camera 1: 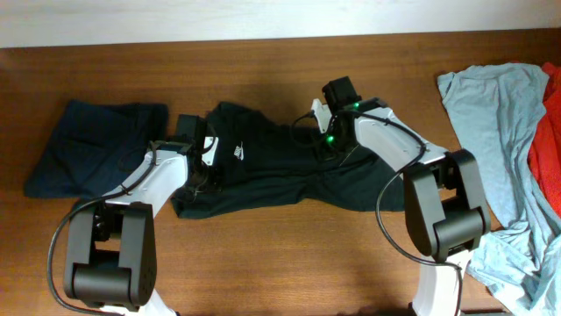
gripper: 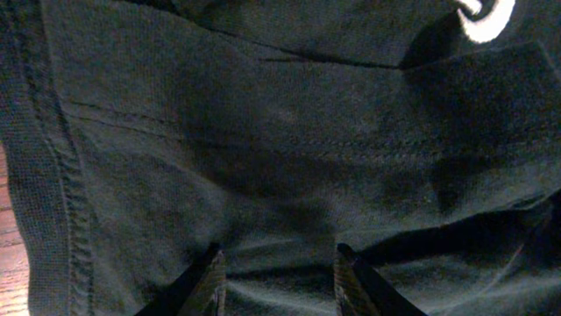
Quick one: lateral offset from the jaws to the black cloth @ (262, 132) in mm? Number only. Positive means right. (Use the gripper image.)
-5

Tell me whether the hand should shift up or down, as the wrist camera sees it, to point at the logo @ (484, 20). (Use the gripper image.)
up

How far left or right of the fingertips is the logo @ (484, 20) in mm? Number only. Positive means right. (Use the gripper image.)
58

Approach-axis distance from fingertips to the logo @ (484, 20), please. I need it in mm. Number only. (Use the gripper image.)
19

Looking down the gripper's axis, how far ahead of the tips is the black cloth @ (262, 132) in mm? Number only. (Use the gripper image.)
13

